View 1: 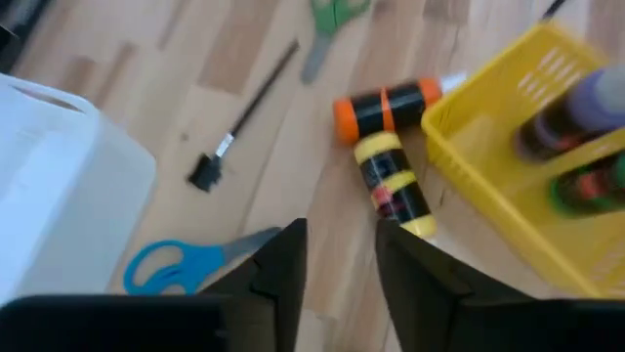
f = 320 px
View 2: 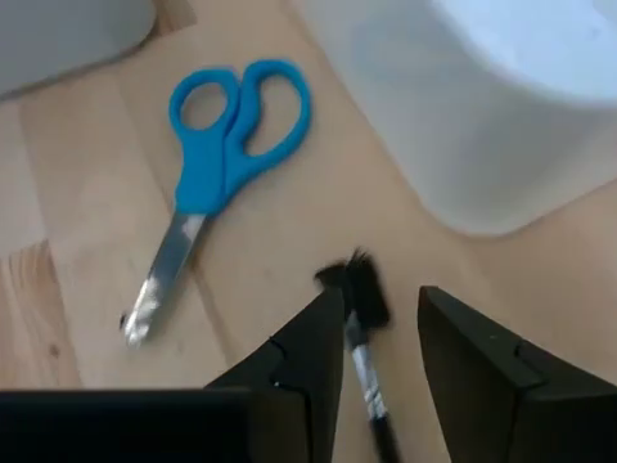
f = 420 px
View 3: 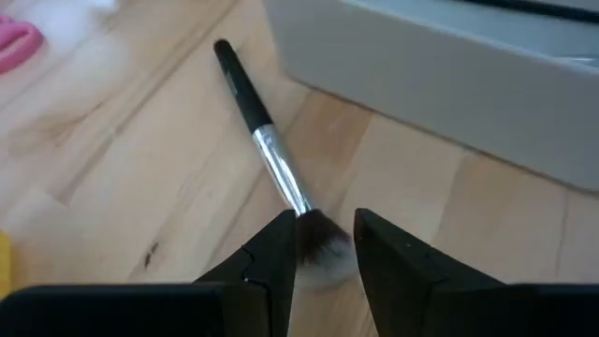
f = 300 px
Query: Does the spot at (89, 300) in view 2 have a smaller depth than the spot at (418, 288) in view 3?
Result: no
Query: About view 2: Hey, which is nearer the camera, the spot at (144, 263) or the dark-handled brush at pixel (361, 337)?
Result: the dark-handled brush at pixel (361, 337)
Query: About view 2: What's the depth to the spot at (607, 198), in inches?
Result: roughly 5.8 in
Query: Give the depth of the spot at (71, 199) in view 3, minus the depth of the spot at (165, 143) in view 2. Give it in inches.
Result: -1.5 in
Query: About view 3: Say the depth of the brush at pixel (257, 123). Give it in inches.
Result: roughly 5.7 in
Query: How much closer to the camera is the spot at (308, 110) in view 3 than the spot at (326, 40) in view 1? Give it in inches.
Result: 5.0 in
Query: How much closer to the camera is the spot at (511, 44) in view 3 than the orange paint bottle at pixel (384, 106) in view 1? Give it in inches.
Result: 2.5 in
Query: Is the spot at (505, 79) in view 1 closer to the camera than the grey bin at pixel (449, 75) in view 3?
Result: no
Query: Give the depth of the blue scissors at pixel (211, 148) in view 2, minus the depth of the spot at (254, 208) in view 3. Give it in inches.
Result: 1.3 in
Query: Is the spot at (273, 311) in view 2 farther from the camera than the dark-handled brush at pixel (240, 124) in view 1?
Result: no
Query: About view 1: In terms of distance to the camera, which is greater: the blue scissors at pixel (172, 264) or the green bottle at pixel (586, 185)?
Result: the blue scissors
